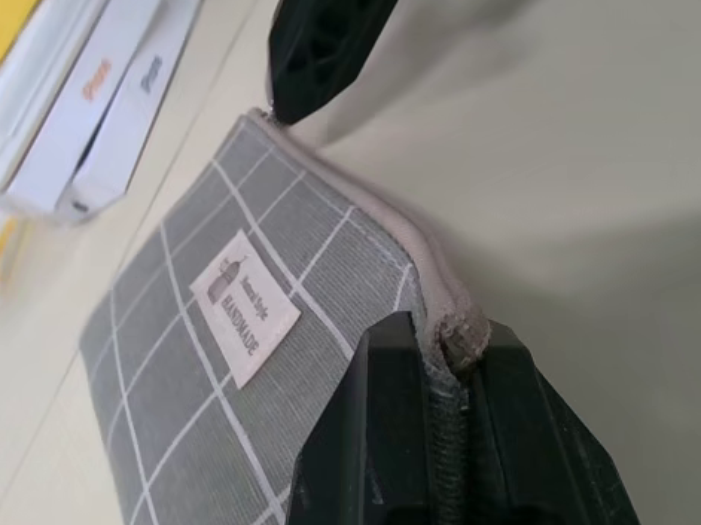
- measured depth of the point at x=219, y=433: 0.14 metres
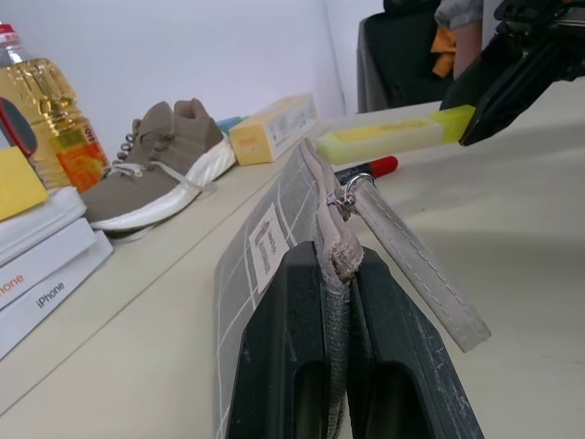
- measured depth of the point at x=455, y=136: 0.24 metres
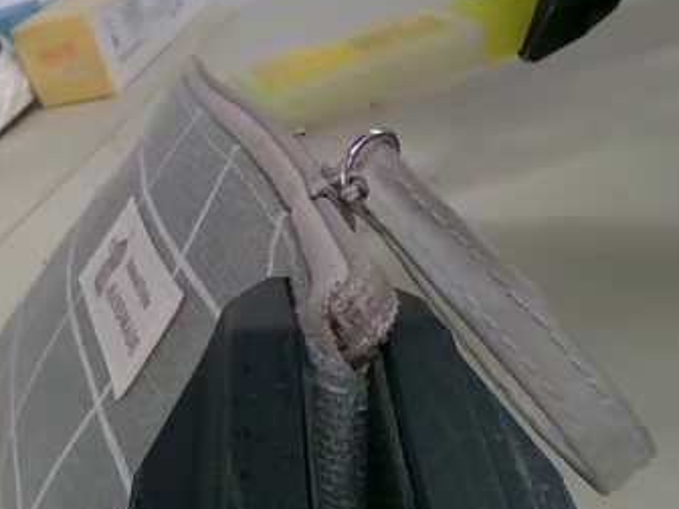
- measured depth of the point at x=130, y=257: 0.17 metres
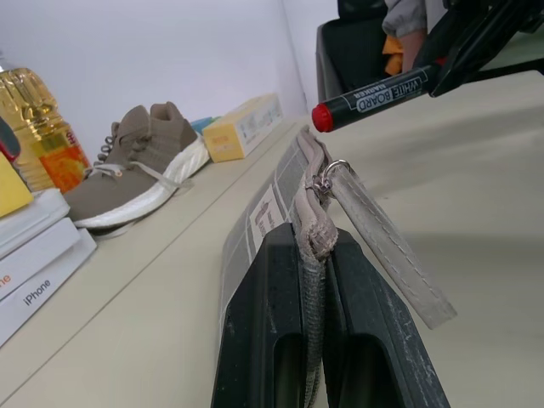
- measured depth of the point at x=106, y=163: 0.44 metres
